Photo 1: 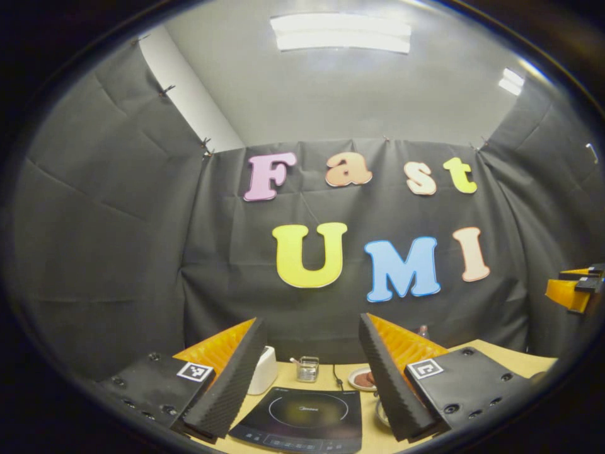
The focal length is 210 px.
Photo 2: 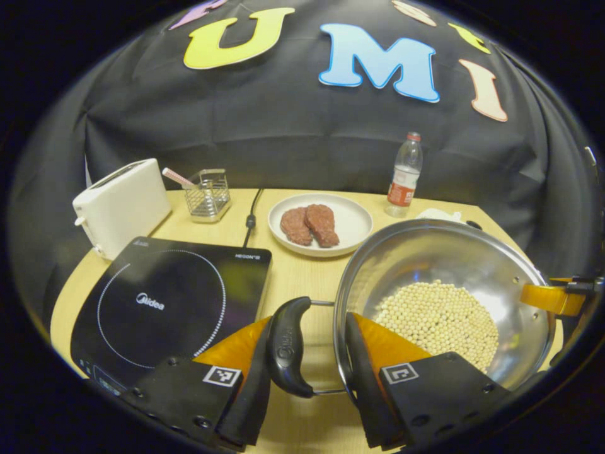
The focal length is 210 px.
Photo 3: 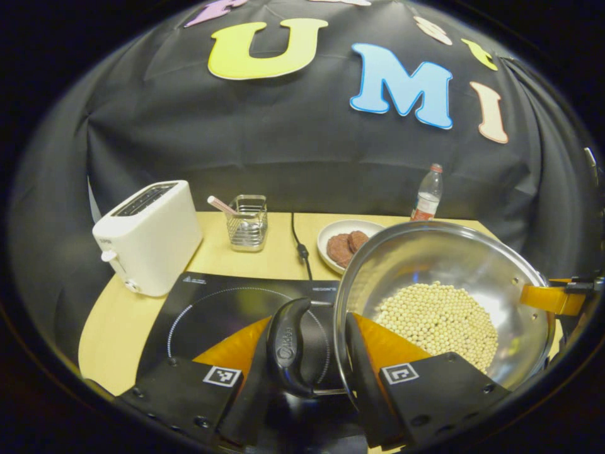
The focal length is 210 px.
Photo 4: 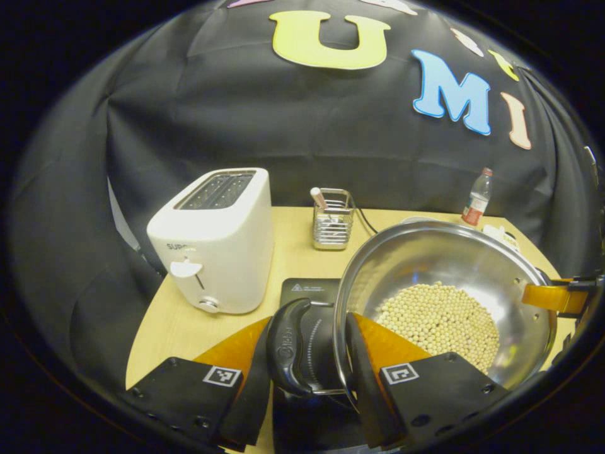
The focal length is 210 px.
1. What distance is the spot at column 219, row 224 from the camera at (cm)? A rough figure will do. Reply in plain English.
Depth: 19 centimetres.
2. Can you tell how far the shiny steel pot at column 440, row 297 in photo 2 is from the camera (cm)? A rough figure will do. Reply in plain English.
About 20 centimetres.
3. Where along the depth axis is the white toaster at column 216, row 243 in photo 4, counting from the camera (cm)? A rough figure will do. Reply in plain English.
Estimated at 19 centimetres.
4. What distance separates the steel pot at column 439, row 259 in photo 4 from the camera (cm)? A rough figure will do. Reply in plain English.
I'd estimate 23 centimetres.
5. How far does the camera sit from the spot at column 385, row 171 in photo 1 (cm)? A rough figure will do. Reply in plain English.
About 105 centimetres from the camera.
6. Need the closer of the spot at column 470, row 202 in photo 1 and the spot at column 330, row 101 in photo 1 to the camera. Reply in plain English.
I'd say the spot at column 470, row 202 in photo 1.
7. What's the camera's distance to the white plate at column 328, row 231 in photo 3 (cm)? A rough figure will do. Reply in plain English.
Depth: 50 centimetres.
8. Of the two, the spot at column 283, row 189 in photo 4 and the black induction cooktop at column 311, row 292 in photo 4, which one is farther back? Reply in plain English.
It would be the spot at column 283, row 189 in photo 4.
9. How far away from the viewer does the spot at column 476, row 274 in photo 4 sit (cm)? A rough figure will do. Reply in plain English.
21 centimetres from the camera.
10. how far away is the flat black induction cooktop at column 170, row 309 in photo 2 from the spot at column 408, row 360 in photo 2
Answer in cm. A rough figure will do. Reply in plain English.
About 24 centimetres apart.
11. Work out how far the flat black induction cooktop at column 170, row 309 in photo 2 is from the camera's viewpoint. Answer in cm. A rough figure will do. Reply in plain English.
About 18 centimetres from the camera.
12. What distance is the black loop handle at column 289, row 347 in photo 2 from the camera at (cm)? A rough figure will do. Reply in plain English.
Roughly 9 centimetres.
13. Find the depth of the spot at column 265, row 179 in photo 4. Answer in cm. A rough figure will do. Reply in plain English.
Around 32 centimetres.
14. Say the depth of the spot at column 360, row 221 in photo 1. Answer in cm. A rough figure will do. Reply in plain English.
95 centimetres.
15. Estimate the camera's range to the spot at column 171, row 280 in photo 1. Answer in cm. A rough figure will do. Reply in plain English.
It's about 83 centimetres away.
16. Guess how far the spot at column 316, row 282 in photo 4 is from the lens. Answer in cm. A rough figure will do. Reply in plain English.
Looks like 27 centimetres.
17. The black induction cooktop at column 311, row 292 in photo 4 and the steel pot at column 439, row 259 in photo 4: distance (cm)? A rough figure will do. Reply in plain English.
approx 19 centimetres
